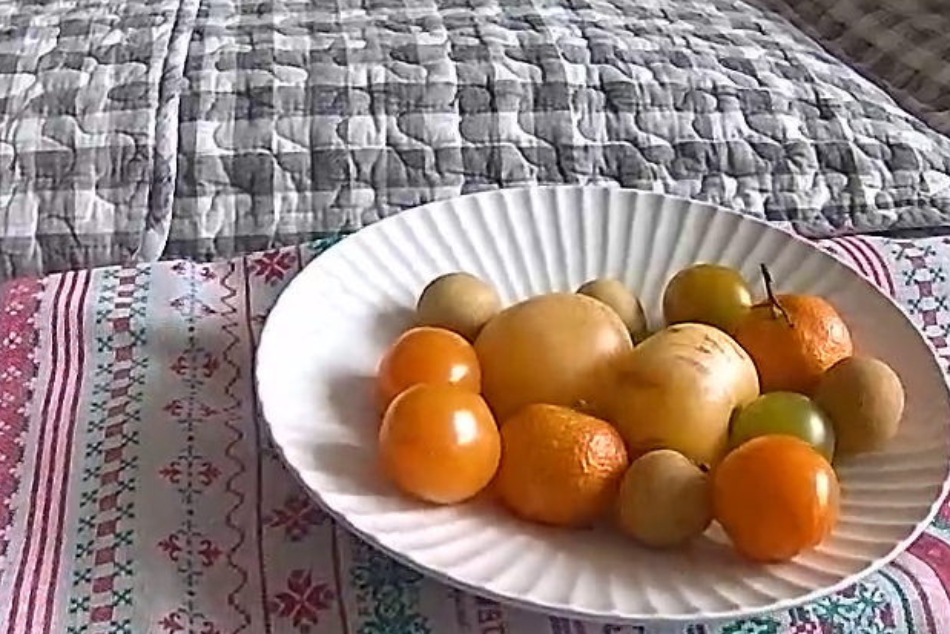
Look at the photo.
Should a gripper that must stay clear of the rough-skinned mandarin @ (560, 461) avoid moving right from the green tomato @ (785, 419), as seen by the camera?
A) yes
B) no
B

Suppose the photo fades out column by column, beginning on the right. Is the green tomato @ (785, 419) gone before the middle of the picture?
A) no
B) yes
B

